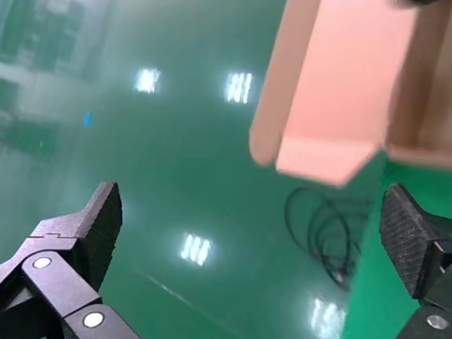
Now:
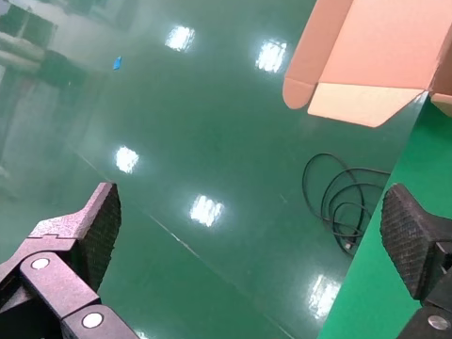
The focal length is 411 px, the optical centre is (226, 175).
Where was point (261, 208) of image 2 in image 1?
[248, 248]
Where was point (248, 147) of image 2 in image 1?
[226, 188]
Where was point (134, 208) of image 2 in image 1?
[121, 263]
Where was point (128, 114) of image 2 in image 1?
[104, 168]
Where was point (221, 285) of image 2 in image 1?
[219, 332]
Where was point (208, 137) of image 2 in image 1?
[186, 182]
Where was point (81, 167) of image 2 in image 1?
hidden
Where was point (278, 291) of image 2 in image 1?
[276, 330]
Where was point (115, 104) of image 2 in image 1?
[89, 160]
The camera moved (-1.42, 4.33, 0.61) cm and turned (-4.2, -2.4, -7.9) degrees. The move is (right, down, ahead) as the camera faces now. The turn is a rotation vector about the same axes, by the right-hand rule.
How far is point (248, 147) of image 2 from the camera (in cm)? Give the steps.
Same point in image 1: (226, 188)
Lens distortion: small
With the camera's turn undone = (226, 188) rotated by (4.2, 2.4, 7.9) degrees = (243, 159)
Disparity in y = 159 - 147 = 12 px
Pixels from centre = 159 - 175 = -16 px
Depth = (focal length * move down - pixels from centre * move ahead) / disparity = (411 * 4.33 - (-16) * 0.61) / 12 = (1779.63 - (-9.76)) / 12 = 1789.39 / 12 = 149.1 cm
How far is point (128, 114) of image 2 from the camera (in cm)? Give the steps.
Same point in image 1: (104, 168)
Lens distortion: small
With the camera's turn undone = (104, 168) rotated by (4.2, 2.4, 7.9) degrees = (126, 123)
Disparity in y = 123 - 114 = 9 px, too small to triangulate
Estimated depth ~ 213.4 cm
